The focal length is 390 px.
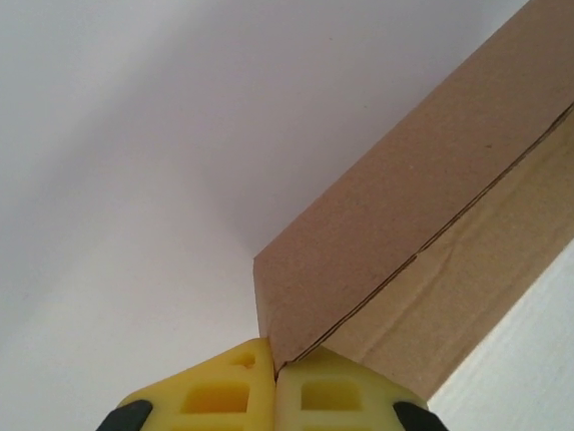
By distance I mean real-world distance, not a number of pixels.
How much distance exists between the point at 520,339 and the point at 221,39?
0.227 m

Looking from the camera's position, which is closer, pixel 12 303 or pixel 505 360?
pixel 12 303

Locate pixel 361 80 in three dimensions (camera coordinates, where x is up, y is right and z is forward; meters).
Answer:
(0.070, 0.039, 0.206)

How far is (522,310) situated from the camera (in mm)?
219

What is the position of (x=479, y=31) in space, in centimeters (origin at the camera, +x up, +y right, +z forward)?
(9.9, 10.3, 21.3)

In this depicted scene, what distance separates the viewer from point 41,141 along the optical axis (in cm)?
19.0

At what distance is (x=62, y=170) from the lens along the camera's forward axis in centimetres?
19.1

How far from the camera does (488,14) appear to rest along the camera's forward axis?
213 millimetres

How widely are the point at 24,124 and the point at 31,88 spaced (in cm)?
1.8

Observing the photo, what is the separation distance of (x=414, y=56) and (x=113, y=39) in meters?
0.155

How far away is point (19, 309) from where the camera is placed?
191mm

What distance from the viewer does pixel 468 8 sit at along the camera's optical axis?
0.212 metres

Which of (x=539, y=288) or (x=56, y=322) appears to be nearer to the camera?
(x=56, y=322)

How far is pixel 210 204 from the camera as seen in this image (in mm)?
200

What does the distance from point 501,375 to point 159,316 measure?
18.8cm

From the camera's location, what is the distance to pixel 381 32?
0.679ft

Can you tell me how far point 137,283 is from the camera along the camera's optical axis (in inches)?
7.76

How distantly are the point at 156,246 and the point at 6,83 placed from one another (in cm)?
10.9

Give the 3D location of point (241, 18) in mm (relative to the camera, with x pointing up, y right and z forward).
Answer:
(101, -23, 199)

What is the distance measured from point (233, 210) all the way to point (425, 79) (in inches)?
4.83

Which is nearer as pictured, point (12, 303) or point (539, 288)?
point (12, 303)
